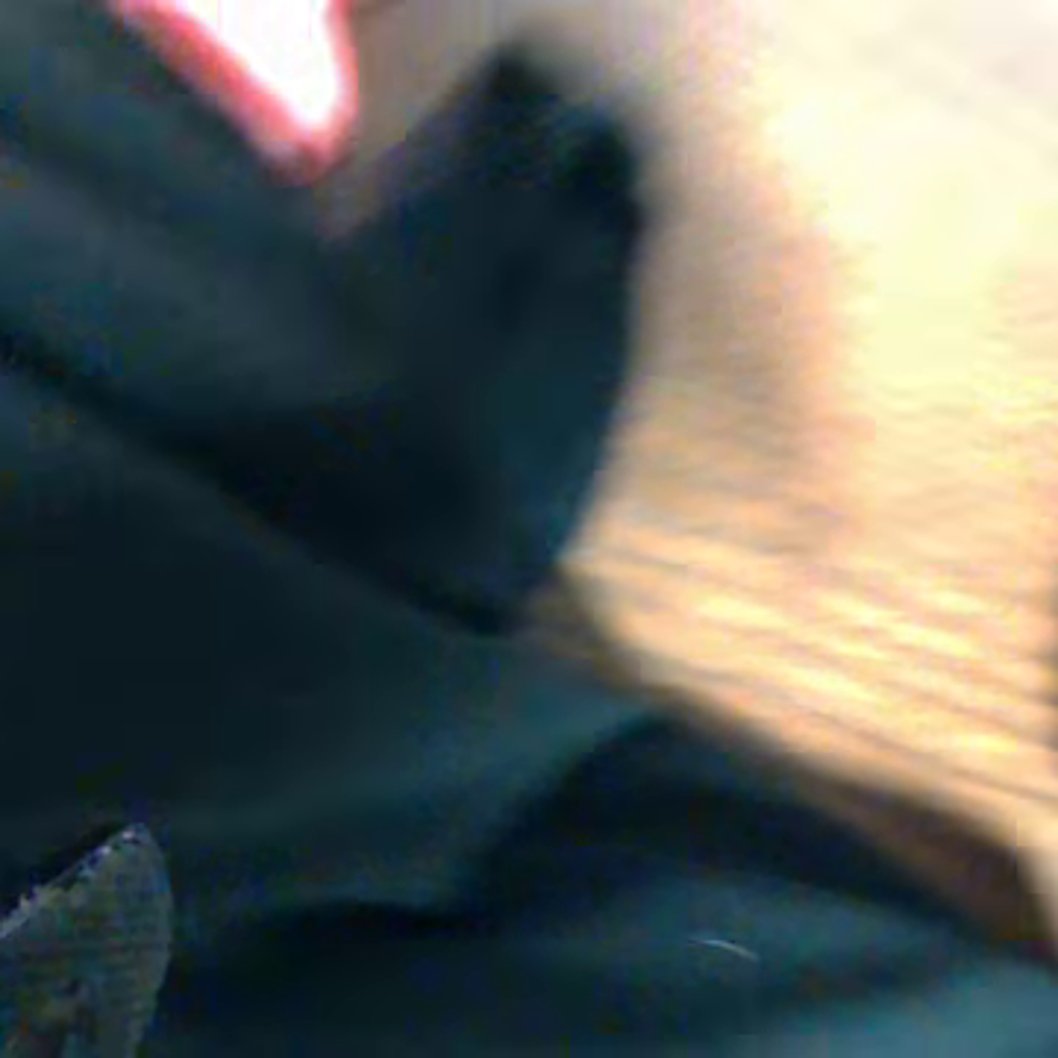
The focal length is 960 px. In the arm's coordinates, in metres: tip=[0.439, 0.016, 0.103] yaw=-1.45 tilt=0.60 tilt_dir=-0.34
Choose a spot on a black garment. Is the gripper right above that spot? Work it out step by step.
Black garment: pixel (127, 465)
Where the gripper would land: (482, 765)
Gap right in the image: about -0.048 m
Gap up in the image: about 0.042 m
Image right, in the arm's axes = (cos(yaw), sin(yaw)) = (cos(-1.45), sin(-1.45)) = (0.121, -0.993)
Image up, in the arm's axes = (-sin(yaw), cos(yaw)) = (0.993, 0.121)
Move = gap right * image right + gap up * image up = -0.048 * (0.121, -0.993) + 0.042 * (0.993, 0.121) = (0.036, 0.053) m
Target = tip + move = (0.439, 0.016) + (0.036, 0.053) = (0.475, 0.069) m
Length of the move = sqrt(0.036^2 + 0.053^2) = 0.064 m
Lined up (within 0.02 m)? 0.064 >= 0.02, so no
